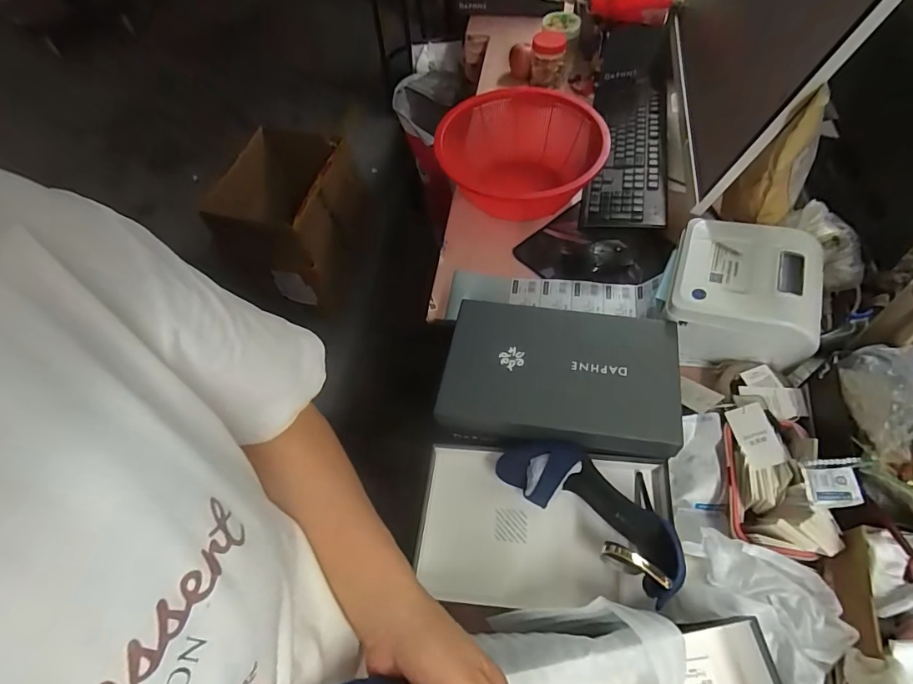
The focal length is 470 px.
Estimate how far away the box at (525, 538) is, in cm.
58.7
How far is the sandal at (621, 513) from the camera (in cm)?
56.1
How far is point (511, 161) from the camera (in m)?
0.790
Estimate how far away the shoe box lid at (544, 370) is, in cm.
63.4
